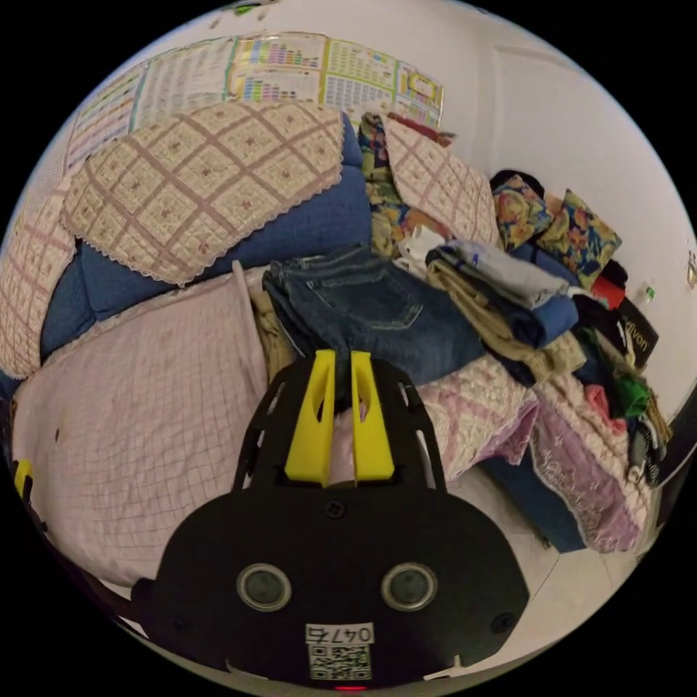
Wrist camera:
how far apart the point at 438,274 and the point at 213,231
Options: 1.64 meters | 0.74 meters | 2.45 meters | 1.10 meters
0.74 meters
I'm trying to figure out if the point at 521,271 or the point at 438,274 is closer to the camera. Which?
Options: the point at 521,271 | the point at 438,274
the point at 521,271
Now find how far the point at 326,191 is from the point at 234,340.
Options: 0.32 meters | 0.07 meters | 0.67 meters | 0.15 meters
0.67 meters
